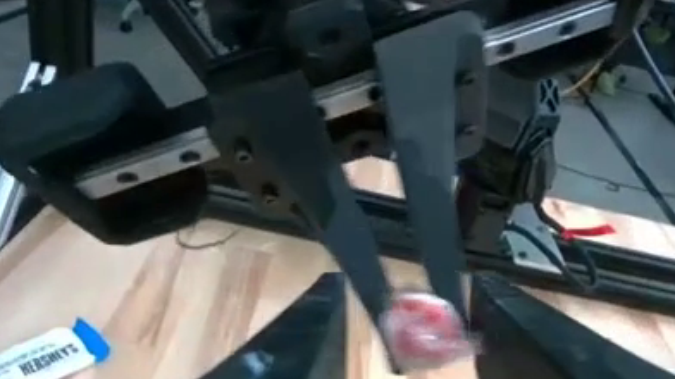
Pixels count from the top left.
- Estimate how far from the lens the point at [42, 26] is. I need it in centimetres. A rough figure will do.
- 42 centimetres
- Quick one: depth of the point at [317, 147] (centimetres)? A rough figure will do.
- 14 centimetres
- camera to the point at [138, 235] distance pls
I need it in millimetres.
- 189 millimetres
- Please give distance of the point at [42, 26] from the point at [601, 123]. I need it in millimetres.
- 3446 millimetres
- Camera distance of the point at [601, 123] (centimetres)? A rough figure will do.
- 333 centimetres
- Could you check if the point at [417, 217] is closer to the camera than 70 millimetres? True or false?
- false
